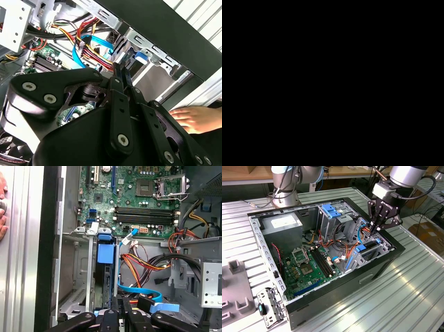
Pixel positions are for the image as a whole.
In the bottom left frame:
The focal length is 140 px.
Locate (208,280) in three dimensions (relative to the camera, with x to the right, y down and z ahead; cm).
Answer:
(13.1, 4.0, 18.2)

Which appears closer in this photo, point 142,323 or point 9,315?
point 142,323

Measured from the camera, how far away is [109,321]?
97mm

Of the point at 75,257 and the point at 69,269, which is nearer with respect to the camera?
the point at 69,269

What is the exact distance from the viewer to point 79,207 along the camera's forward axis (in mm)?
325

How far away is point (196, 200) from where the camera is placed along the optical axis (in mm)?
321

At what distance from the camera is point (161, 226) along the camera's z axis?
32.5 cm

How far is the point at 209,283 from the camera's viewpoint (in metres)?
0.182

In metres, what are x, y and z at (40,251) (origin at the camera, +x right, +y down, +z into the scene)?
(-0.090, 0.001, 0.175)

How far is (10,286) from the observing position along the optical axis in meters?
0.352

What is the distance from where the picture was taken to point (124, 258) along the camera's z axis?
0.975ft

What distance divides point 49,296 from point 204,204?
15.52 inches

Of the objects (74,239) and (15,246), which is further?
(15,246)

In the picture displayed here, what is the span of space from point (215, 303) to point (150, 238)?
0.191 meters

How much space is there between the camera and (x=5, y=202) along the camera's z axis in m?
0.353

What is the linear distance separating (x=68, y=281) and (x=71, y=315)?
0.114 metres

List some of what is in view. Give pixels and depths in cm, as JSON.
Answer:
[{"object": "disk", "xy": [103, 283], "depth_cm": 19.4}]

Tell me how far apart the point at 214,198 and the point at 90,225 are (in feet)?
0.961
